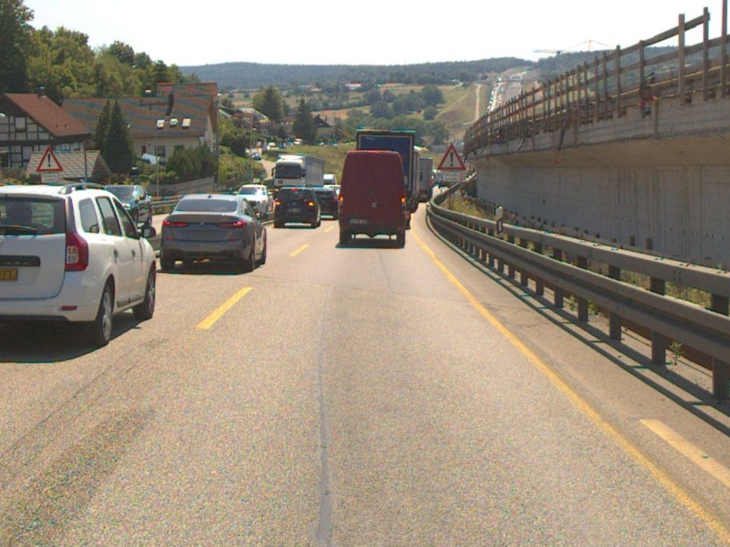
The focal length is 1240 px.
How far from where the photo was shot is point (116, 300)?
12.5 meters

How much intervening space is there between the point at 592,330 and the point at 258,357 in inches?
183

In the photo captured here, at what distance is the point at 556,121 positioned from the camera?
1599 inches

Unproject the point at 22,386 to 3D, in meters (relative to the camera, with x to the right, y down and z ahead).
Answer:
(-2.66, 0.83, 9.66)

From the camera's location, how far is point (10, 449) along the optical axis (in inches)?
287

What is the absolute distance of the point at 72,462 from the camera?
23.0ft

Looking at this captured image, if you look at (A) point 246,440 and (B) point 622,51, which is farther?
(B) point 622,51

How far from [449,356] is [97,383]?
11.5ft

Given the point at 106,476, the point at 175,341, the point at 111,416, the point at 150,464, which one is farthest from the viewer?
the point at 175,341

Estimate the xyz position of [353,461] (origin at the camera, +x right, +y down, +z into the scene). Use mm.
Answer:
(-68, 1028, 7220)

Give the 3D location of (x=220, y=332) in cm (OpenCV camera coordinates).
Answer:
(-157, 61, 1356)

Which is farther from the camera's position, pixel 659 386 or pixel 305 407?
pixel 659 386

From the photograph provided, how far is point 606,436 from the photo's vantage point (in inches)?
318

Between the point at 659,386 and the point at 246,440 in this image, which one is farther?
the point at 659,386

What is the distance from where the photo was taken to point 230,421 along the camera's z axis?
27.5 feet

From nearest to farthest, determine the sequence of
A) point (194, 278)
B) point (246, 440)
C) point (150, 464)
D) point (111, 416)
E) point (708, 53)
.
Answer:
point (150, 464)
point (246, 440)
point (111, 416)
point (194, 278)
point (708, 53)

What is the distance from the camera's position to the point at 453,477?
679cm

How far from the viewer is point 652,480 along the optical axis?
6.78 m

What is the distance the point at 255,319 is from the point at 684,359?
506 centimetres

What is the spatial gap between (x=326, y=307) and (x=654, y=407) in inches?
315

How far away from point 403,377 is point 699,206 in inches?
764

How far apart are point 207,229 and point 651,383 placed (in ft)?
44.4

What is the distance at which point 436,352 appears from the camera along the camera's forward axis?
12105 mm
